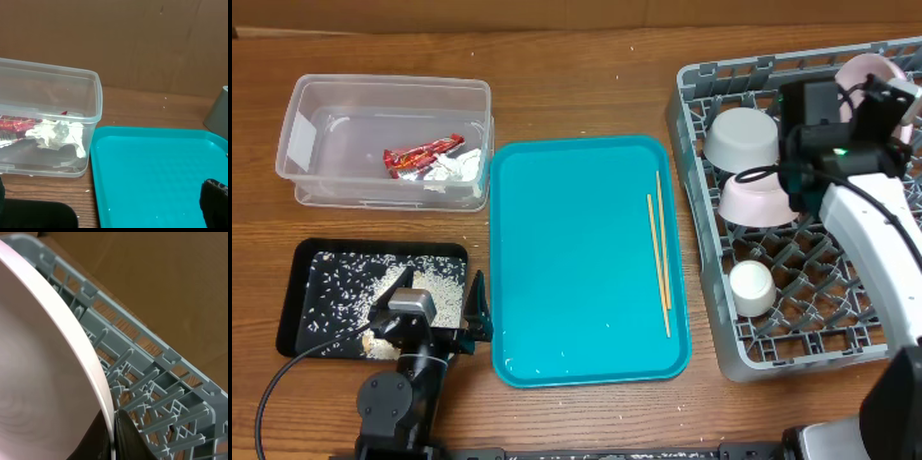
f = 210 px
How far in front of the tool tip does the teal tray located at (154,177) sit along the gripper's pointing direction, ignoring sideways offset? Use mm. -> 184 mm.
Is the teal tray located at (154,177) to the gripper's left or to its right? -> Right.
